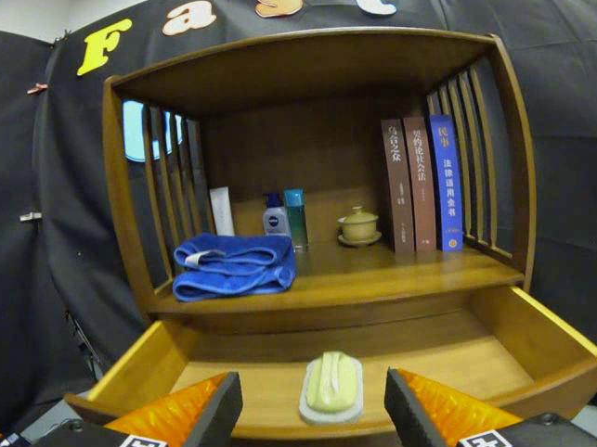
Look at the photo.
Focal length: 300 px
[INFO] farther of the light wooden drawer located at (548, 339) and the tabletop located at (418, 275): tabletop
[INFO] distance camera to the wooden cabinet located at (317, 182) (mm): 683
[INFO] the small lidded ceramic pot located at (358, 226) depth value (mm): 586
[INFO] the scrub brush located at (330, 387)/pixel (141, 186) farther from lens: pixel (141, 186)
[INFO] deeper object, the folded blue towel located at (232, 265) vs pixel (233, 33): pixel (233, 33)
